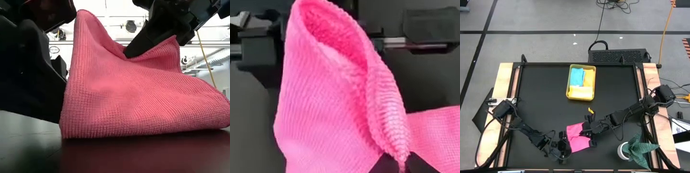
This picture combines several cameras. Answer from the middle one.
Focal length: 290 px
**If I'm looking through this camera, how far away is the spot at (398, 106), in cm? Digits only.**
10.6

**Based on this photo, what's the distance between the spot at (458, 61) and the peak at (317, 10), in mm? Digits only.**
150

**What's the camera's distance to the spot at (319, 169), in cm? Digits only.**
12.9

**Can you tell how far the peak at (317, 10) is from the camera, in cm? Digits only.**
12.0

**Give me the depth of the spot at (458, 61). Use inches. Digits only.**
9.1

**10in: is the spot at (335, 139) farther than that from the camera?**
nope

